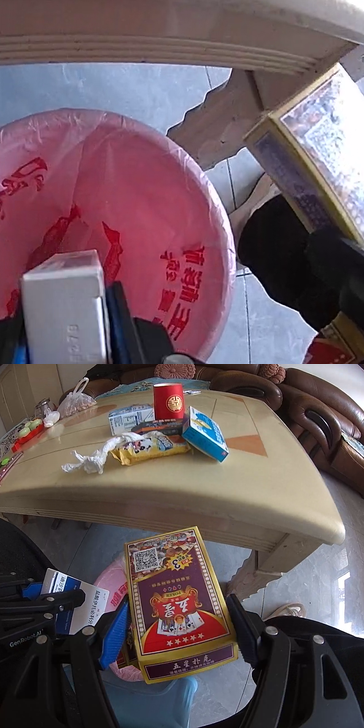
The spot at 198,131 is at a depth of 49 centimetres.
The small white medicine box at 70,353 is at a depth of 8 centimetres.
The pink-lined trash bin at 74,189 is at a depth of 41 centimetres.
The spot at 314,87 is at a depth of 13 centimetres.
